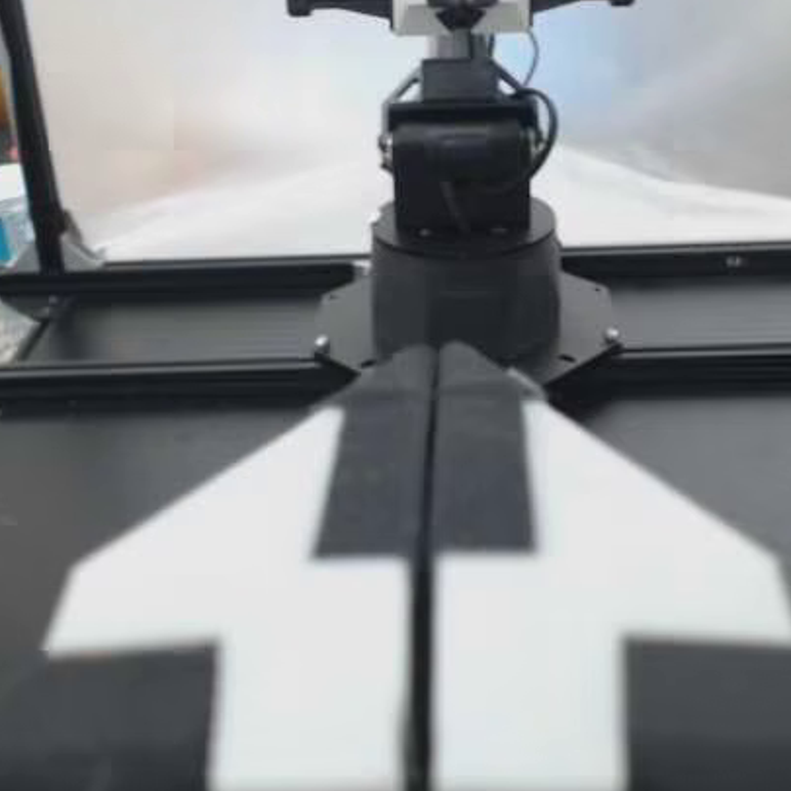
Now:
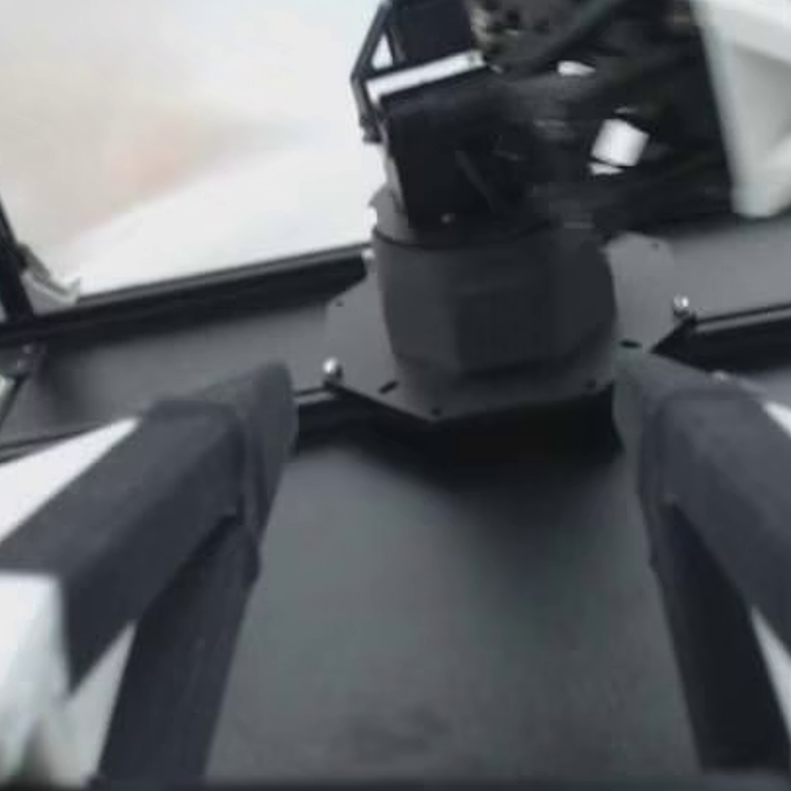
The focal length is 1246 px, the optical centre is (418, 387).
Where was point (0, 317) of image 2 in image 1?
[35, 268]
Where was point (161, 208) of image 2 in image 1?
[186, 199]
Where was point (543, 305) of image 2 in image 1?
[502, 315]
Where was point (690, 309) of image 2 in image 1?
[618, 339]
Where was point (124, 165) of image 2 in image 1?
[161, 157]
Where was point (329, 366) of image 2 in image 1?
[320, 341]
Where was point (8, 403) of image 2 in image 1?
[35, 339]
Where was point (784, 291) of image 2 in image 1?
[696, 341]
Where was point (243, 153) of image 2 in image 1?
[263, 164]
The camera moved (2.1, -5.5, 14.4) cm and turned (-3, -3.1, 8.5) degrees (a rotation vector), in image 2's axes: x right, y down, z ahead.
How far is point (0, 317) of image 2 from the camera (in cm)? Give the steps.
In image 1: (35, 268)
Lens distortion: small
Without the rotation = (35, 268) rotated by (3, 3.1, -8.5) degrees = (88, 257)
Shift in x = 88 - 0 = 88 px
Pixels from centre = 88 - 418 = -330 px
Depth = (focal length * move right - pixels from centre * move ahead) / shift = (1246 * 2.1 - (-330) * 14.4) / 88 = (2616.6 - (-4752)) / 88 = 7368.6 / 88 = 83.7 cm
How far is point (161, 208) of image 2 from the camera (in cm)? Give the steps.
In image 1: (186, 199)
Lens distortion: small
Without the rotation = (186, 199) rotated by (3, 3.1, -8.5) degrees = (223, 165)
Shift in x = 223 - 161 = 62 px
Pixels from centre = 223 - 418 = -195 px
Depth = (focal length * move right - pixels from centre * move ahead) / shift = (1246 * 2.1 - (-195) * 14.4) / 62 = (2616.6 - (-2808)) / 62 = 5424.6 / 62 = 87.5 cm
